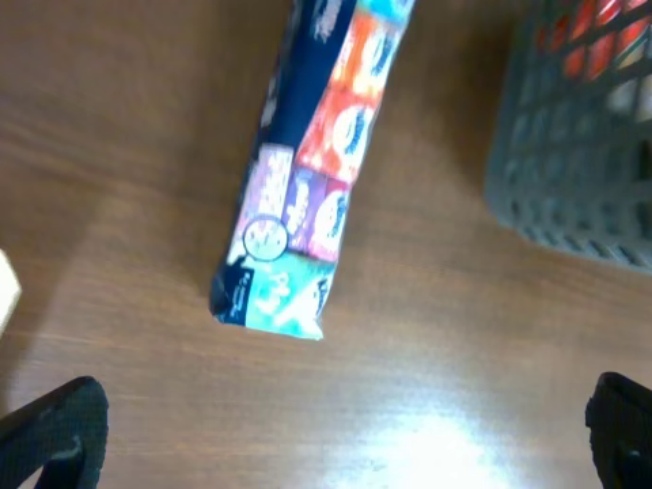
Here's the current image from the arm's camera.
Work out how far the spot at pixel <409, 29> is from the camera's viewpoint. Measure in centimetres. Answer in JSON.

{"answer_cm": 34.7}

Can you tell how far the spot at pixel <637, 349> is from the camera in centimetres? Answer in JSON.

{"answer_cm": 46.2}

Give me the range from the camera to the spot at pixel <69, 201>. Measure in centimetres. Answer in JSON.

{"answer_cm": 29.0}

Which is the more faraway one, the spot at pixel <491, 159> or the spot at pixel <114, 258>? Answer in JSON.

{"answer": "spot at pixel <491, 159>"}

